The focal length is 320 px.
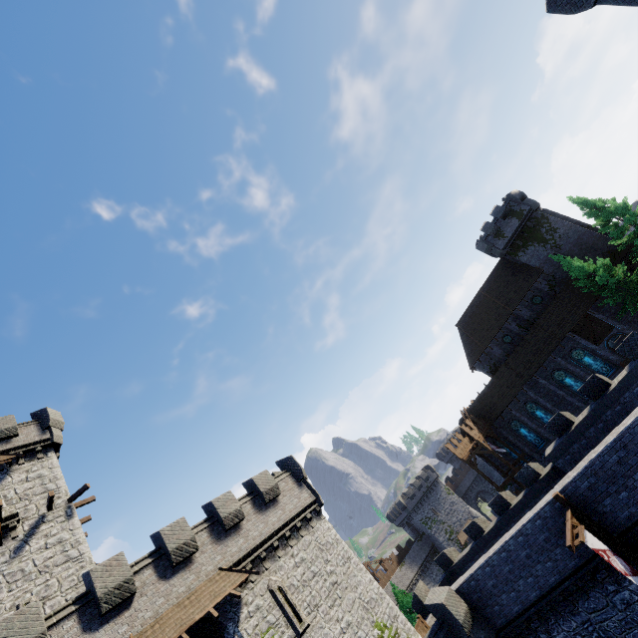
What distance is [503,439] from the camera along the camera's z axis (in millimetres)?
40156

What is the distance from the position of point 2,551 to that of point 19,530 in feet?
3.73

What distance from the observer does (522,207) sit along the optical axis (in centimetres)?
3969

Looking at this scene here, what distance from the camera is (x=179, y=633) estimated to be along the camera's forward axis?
1305 centimetres

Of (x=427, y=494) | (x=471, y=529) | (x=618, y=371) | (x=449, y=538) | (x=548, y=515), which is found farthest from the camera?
(x=427, y=494)

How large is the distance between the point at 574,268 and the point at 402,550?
56.1 meters

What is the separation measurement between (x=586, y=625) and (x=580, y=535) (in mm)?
7131

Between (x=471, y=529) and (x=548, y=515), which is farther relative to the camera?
(x=471, y=529)

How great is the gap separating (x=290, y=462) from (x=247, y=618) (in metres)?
9.12

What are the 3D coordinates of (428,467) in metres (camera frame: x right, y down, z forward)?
(23.35, 31.67, 68.25)

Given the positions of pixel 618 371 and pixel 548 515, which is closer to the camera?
pixel 548 515

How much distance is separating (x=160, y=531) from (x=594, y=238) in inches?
1903

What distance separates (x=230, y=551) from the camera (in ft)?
56.1

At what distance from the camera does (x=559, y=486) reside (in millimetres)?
16484

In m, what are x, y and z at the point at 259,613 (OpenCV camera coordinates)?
(-2.91, 14.47, 15.67)

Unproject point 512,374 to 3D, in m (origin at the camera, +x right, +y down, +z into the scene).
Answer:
(24.10, 6.88, 39.66)

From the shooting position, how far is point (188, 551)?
52.6ft

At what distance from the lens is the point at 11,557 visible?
17.7 m

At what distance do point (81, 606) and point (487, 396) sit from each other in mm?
43029

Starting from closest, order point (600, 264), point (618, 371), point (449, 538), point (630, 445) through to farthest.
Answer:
point (630, 445), point (600, 264), point (618, 371), point (449, 538)

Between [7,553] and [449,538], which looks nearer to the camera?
[7,553]

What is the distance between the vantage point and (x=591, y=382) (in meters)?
18.5

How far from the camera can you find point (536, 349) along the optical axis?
3784 centimetres
